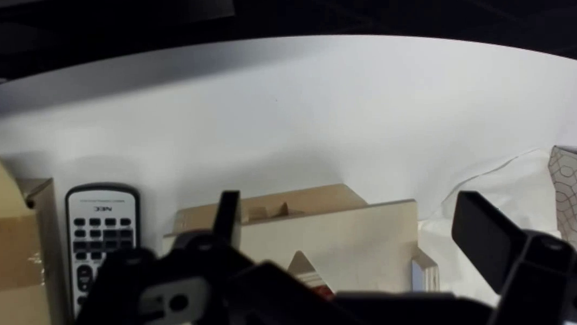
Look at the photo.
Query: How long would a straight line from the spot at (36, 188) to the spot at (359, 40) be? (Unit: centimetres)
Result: 25.3 centimeters
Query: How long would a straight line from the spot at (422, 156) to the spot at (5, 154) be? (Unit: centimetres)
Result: 32.1 centimeters
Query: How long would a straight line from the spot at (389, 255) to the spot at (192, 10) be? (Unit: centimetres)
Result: 94.3 centimeters
